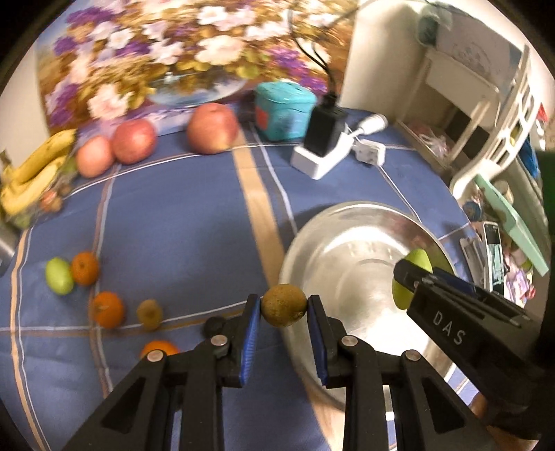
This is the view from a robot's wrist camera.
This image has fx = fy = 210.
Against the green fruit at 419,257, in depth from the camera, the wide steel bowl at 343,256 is farther.
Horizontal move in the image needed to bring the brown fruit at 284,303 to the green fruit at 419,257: right.
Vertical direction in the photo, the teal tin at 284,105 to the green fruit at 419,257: down.
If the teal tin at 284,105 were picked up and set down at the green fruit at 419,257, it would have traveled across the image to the right.
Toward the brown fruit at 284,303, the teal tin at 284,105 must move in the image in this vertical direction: down.
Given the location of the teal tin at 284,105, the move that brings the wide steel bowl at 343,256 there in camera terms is 6.6 centimeters to the left, 21.4 centimeters up and 2.9 centimeters forward.
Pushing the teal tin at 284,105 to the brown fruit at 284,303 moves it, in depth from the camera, closer
